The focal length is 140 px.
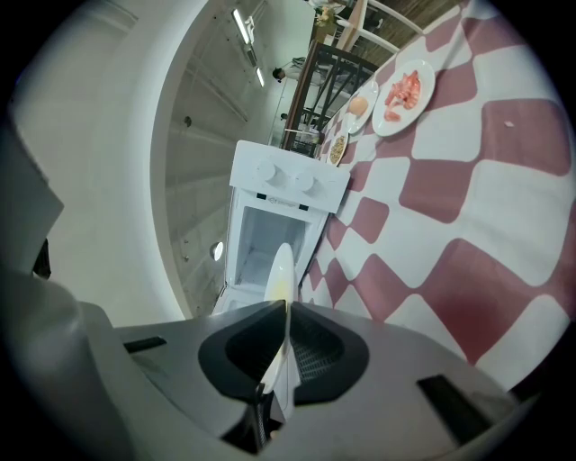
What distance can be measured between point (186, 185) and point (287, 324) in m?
3.286

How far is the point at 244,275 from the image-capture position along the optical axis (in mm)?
494

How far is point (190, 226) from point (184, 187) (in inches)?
38.50

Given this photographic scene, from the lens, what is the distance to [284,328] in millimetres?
101

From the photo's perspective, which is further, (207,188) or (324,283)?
(207,188)

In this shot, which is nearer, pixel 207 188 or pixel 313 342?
pixel 313 342

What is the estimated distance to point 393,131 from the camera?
141mm

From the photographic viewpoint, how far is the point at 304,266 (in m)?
0.395

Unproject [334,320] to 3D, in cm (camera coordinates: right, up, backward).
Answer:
(2.9, -5.2, -7.2)

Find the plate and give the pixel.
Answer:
(280,275)

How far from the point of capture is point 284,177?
26.0cm

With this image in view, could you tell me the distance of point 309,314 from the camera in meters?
0.081

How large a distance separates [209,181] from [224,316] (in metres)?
3.813

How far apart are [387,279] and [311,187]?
21.1 cm

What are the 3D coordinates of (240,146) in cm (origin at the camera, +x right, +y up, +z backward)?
(-8.8, 17.0, -23.1)

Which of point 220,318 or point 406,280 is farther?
point 406,280

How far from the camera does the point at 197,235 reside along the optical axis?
3215 millimetres

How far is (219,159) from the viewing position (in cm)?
309.1
